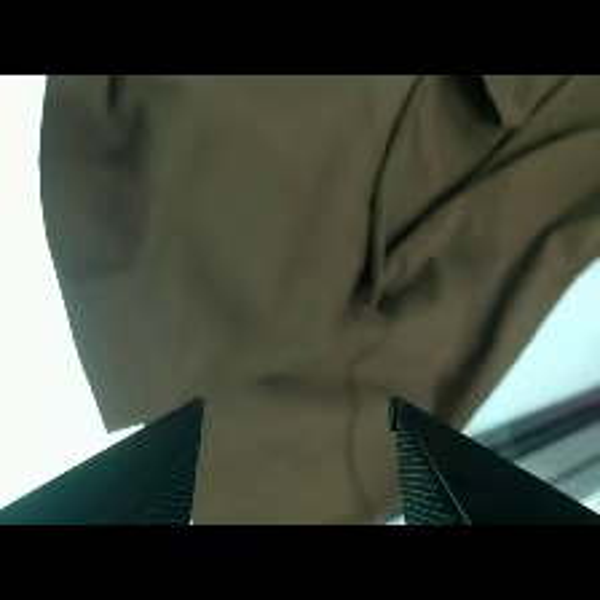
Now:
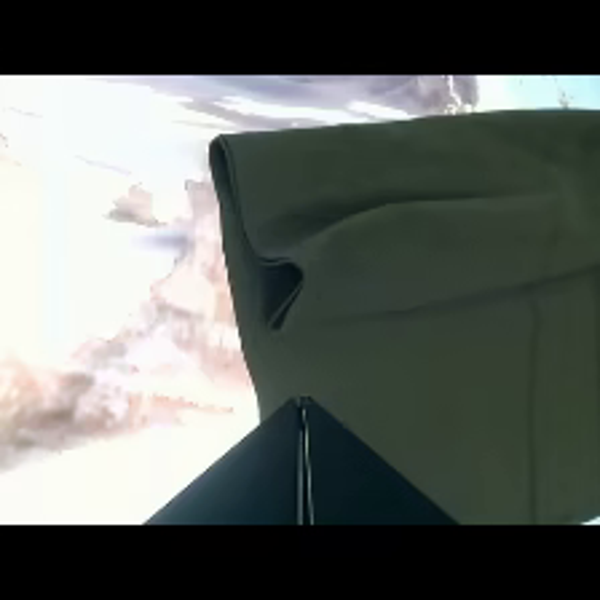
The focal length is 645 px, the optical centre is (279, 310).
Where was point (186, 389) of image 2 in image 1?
out of view
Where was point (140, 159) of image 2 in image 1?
out of view
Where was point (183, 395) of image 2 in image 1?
out of view
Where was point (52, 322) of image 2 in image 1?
out of view
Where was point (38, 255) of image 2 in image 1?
out of view
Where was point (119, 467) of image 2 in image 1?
out of view
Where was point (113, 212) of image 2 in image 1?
out of view
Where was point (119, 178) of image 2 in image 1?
out of view
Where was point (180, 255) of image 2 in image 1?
out of view
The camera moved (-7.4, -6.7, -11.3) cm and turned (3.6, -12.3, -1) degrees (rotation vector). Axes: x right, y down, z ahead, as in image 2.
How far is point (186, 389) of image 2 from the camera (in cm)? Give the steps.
Match in image 1: out of view, so can't triangulate
Depth by eye ≈ 37.9 cm
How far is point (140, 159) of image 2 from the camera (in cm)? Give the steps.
Match in image 1: out of view, so can't triangulate
Depth by eye ≈ 38.5 cm
